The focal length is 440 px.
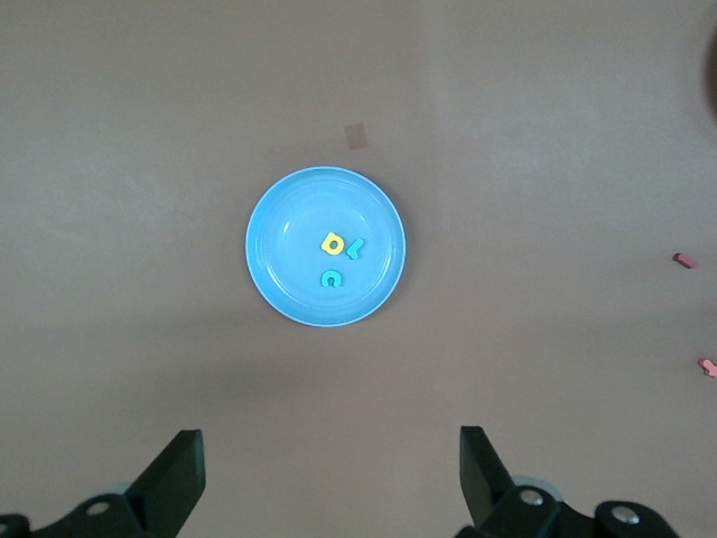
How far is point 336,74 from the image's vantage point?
1.747ft

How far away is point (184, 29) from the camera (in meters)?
0.530

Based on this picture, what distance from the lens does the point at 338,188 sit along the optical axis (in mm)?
542

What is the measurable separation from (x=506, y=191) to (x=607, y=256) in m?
0.155

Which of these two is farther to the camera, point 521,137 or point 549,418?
point 549,418

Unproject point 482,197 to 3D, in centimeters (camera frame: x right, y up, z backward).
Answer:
(15.1, 9.6, -54.6)

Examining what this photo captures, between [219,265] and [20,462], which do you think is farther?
[20,462]

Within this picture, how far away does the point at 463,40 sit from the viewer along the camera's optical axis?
52.4 centimetres

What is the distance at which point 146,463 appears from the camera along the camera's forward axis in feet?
1.983

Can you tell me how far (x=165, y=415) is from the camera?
23.41 inches

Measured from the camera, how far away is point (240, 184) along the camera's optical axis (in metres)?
0.553

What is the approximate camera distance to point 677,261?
550 mm

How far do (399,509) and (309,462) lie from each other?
0.466 ft

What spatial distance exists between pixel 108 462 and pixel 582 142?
2.511 feet

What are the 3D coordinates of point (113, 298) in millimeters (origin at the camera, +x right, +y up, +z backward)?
(-332, -33, -576)

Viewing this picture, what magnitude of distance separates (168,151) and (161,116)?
0.045 m

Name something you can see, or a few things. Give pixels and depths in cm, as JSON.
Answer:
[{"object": "blue plate", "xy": [281, 270], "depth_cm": 55.7}]

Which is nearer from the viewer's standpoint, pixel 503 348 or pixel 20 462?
pixel 503 348
